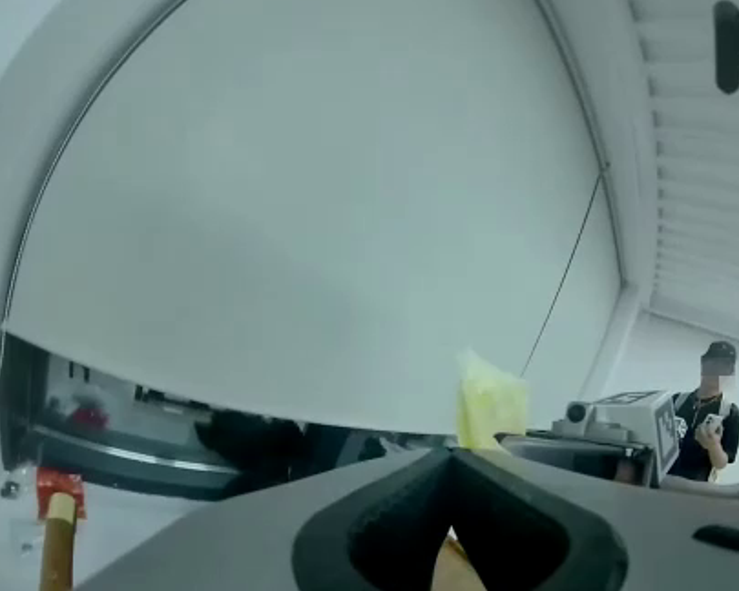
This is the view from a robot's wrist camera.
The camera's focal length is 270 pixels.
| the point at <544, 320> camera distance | 124.7 cm |
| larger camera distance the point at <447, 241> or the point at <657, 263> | the point at <657, 263> |
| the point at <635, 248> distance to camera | 170.2 cm |
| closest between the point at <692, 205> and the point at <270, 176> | the point at <270, 176> |
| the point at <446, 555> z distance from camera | 42.4 cm |
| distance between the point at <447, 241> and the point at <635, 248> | 228.5 cm |
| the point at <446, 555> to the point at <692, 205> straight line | 274.7 cm |
